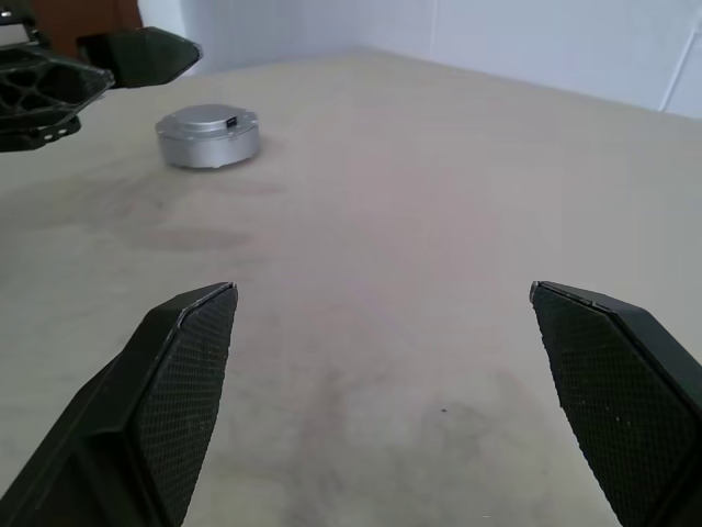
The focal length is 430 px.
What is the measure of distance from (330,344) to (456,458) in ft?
0.260

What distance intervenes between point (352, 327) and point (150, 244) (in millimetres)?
151

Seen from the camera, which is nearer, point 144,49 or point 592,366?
point 592,366

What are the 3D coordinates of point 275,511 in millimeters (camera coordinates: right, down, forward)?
(-24, 86, 149)

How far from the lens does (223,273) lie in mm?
256

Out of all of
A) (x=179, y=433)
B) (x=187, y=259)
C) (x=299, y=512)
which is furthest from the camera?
(x=187, y=259)

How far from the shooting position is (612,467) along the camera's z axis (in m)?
0.071

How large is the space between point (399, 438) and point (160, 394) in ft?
0.416

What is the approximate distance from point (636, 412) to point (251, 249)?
0.237 meters

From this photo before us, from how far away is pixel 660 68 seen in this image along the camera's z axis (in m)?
0.539

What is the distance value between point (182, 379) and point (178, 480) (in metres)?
0.016

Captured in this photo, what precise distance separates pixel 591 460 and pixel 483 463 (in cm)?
9.4

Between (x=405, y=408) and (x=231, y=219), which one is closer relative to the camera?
(x=405, y=408)

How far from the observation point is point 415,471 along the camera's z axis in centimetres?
15.9

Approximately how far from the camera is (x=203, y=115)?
38.2cm

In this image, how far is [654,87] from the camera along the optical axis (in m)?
0.551

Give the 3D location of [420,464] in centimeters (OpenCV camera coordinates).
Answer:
(2.8, 7.5, 16.1)

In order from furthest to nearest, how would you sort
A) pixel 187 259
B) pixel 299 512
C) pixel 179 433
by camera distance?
pixel 187 259, pixel 299 512, pixel 179 433

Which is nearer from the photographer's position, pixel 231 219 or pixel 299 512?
pixel 299 512

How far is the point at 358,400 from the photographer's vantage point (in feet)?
0.611

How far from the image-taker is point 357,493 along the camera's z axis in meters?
0.152

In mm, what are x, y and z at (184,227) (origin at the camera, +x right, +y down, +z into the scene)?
(-111, -25, 299)

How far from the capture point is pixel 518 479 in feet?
0.517
